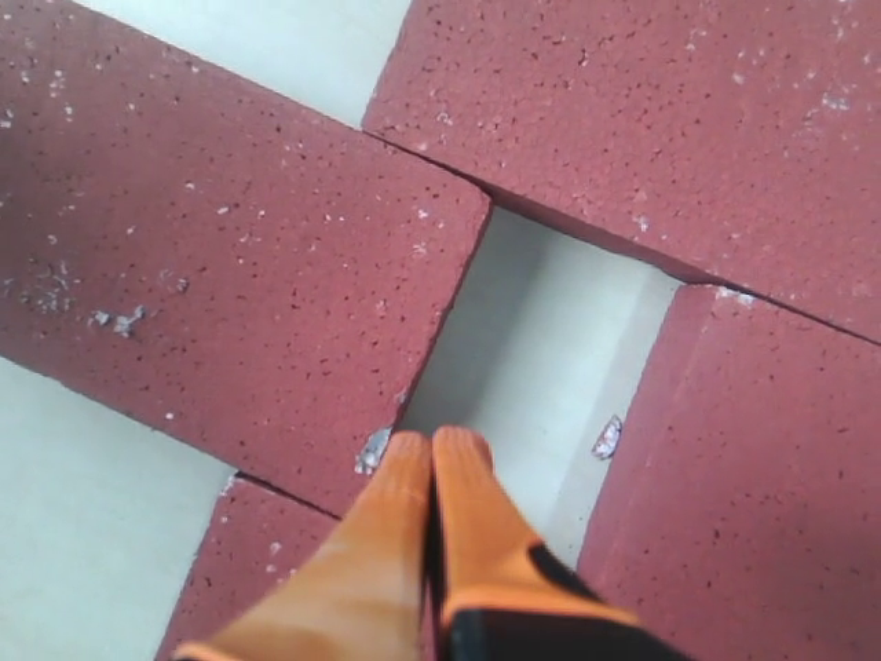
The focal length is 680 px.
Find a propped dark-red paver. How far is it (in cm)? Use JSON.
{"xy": [230, 267], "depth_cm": 22.9}
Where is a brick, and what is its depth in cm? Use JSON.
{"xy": [695, 137], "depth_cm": 21.9}
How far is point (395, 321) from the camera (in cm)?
22.6
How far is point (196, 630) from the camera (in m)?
0.230
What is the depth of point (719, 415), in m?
0.219
